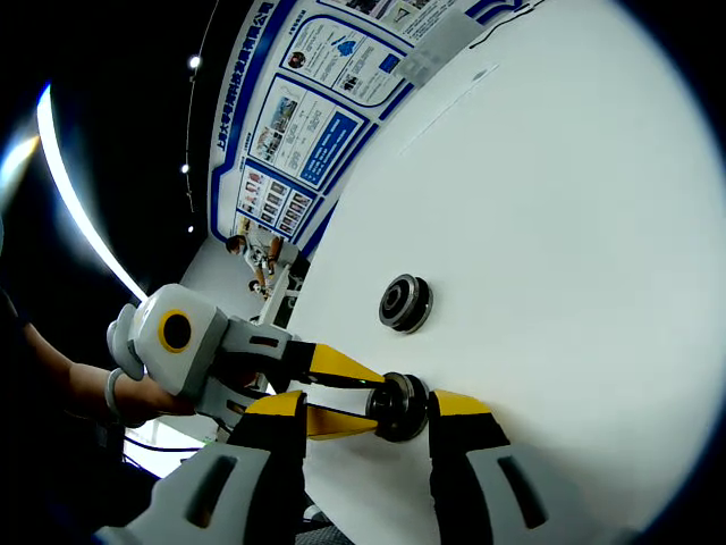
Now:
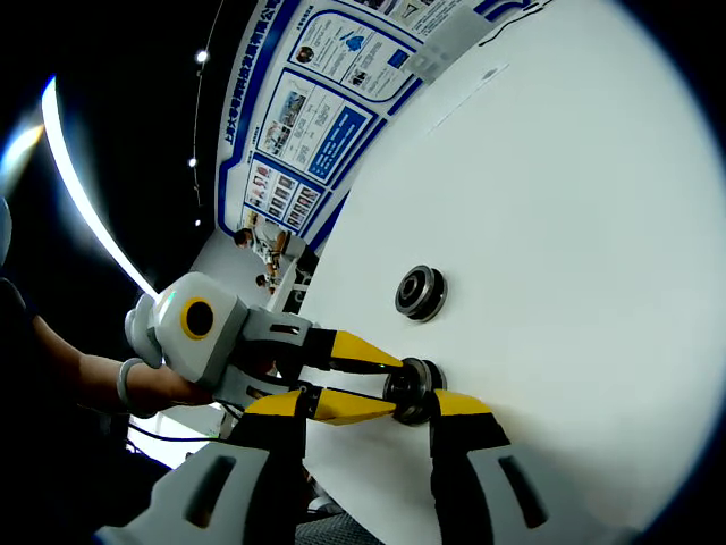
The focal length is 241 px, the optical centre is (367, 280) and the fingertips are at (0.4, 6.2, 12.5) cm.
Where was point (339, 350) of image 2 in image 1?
[318, 364]
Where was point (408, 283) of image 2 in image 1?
[392, 293]
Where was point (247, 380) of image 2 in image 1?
[228, 394]
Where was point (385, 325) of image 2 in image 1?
[367, 337]
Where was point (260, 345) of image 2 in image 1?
[240, 358]
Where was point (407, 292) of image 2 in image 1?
[391, 302]
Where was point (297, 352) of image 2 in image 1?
[276, 365]
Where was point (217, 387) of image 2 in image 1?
[198, 400]
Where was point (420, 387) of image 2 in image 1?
[403, 402]
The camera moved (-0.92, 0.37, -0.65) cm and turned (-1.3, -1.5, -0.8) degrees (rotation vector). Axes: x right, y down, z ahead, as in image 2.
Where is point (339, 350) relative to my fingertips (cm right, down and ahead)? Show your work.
In image 1: (318, 364)
Lens distortion: too large to triangulate
Estimated depth ≈ 14.8 cm
Right of the camera = (x - centre x) × depth / focal length = (339 - 367) × 14.8 / 241 = -1.7 cm
Down from the camera = (y - centre y) × depth / focal length = (350 - 280) × 14.8 / 241 = 4.3 cm
Offset = (right, down, depth) - fingertips = (-1.7, 4.3, 14.8) - (0.4, 6.2, 12.5) = (-2.1, -1.9, 2.3) cm
Would the fingertips close on that exact spot? no
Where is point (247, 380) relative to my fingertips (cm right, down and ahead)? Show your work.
In image 1: (228, 394)
Lens distortion: too large to triangulate
Estimated depth ≈ 14.2 cm
Right of the camera ≈ -8.3 cm
Down from the camera ≈ 7.0 cm
Offset = (right, down, depth) - fingertips = (-8.3, 7.0, 14.2) - (0.4, 6.2, 12.5) = (-8.7, 0.8, 1.7) cm
Would the fingertips close on that exact spot? no
